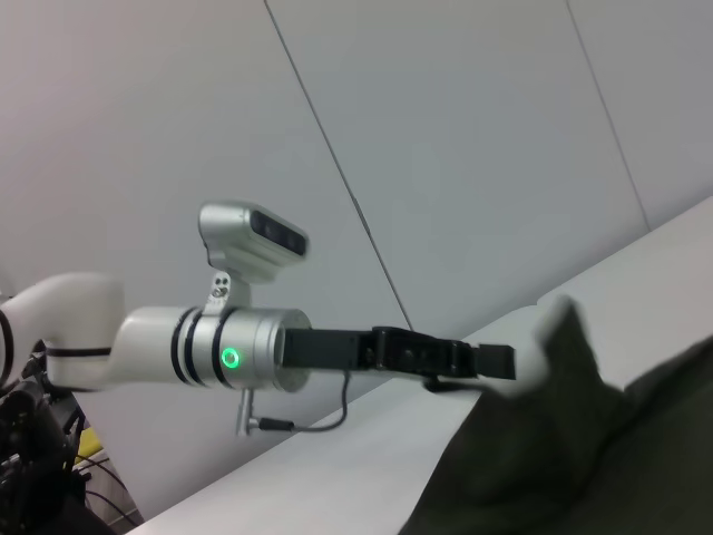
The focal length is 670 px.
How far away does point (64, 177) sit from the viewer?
72.9cm

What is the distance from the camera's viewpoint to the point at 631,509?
41.7 cm

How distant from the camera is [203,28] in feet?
2.467

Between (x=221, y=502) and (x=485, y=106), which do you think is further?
(x=485, y=106)

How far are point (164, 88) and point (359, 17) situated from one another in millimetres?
244

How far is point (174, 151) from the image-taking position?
29.92 inches

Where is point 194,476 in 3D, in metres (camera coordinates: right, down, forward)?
(-0.201, 0.246, 0.812)

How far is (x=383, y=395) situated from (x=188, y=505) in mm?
251

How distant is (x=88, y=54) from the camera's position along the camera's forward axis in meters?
0.719

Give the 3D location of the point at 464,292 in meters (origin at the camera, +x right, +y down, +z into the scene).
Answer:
(0.135, 0.029, 0.899)

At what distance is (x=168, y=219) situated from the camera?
0.767 meters

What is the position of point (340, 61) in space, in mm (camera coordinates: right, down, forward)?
(-26, -249, 807)

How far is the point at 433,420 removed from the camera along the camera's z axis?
681 millimetres

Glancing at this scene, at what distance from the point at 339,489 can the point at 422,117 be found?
464 mm

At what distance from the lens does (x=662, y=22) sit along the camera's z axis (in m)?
0.947

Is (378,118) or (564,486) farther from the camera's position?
(378,118)

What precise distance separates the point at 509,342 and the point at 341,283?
8.51 inches

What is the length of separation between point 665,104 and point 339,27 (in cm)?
48.8

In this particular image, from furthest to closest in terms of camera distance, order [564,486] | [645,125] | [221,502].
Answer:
[645,125]
[221,502]
[564,486]

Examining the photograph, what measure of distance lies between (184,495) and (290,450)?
14.5 centimetres

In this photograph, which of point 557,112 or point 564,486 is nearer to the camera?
point 564,486

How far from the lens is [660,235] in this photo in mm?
911

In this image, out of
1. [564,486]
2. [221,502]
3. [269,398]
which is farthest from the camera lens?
[269,398]
